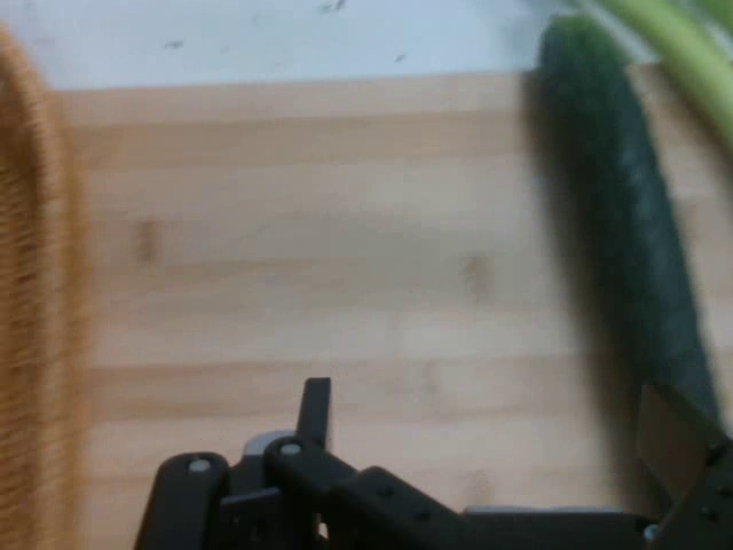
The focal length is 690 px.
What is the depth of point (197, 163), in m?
0.331
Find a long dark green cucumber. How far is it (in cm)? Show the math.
Pixel: (599, 128)
Edges: (585, 236), (672, 209)
Size in the image = √((672 - 585)² + (236 - 209)²) = 91 px
Physical size ≈ 3.8 cm
Depth = focal length · physical size / size in the image = 690 · 3.8 / 91 = 28.8 cm
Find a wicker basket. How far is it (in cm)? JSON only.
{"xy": [31, 197], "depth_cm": 32.2}
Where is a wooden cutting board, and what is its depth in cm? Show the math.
Pixel: (368, 234)
Edges: (97, 321), (592, 297)
Size in the image = √((592 - 97)² + (321 - 297)²) = 496 px
Physical size ≈ 22.2 cm
Depth = focal length · physical size / size in the image = 690 · 22.2 / 496 = 30.9 cm
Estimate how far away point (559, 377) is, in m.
0.301
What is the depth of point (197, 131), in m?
0.335
